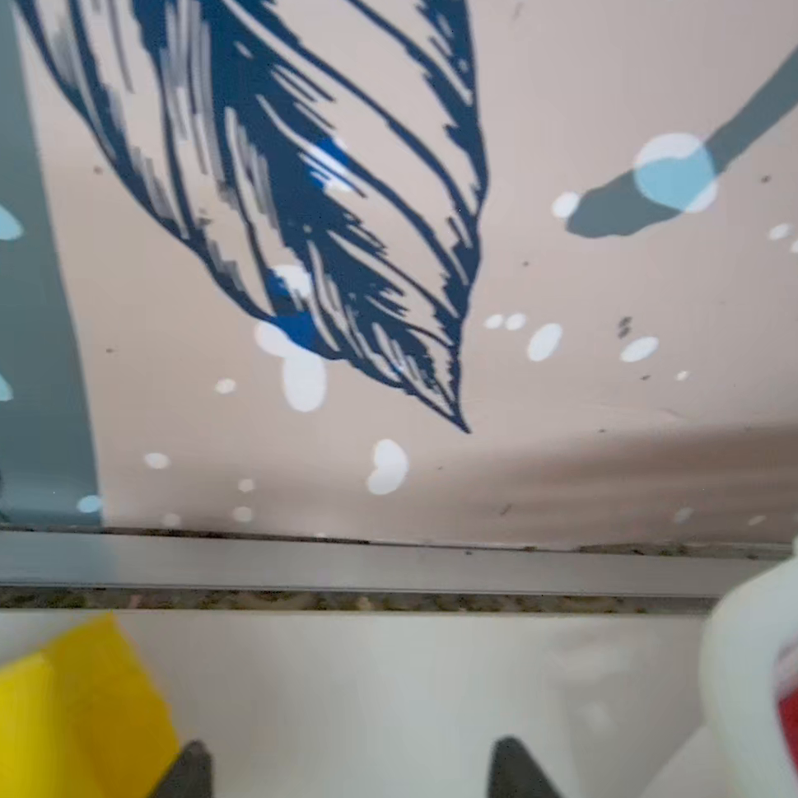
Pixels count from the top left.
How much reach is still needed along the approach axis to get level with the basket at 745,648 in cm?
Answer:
2.3 cm
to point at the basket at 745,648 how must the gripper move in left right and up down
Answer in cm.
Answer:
right 8.3 cm and up 0.1 cm
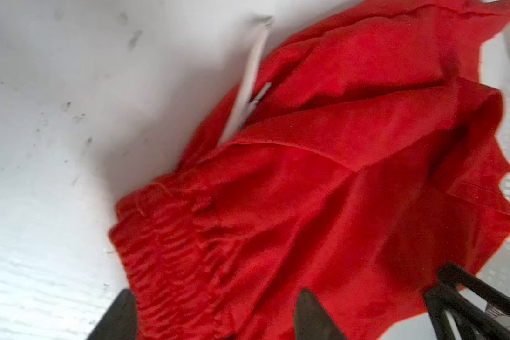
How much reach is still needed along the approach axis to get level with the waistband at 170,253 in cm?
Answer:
4.5 cm
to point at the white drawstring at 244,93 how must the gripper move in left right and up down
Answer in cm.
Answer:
right 1.9 cm and up 2.3 cm
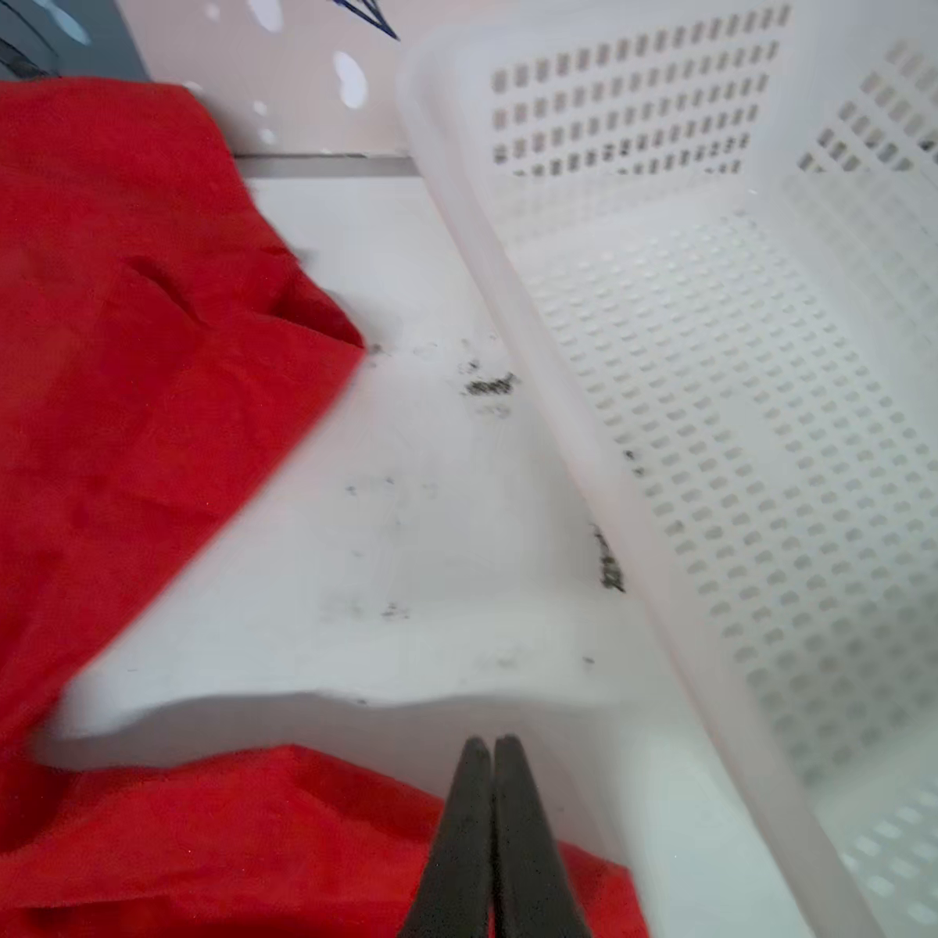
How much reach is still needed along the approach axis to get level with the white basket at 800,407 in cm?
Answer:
19.6 cm
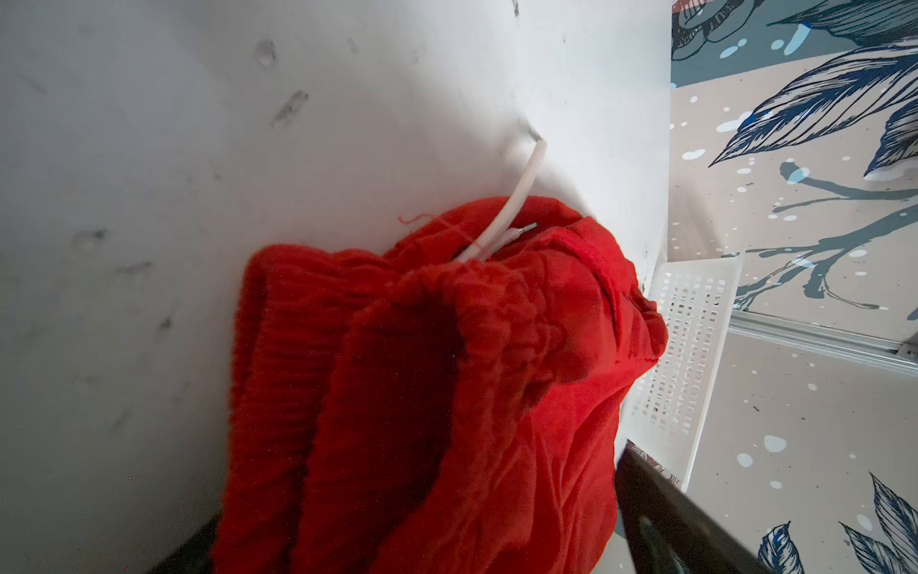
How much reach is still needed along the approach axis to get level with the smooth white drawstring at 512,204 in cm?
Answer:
6.7 cm
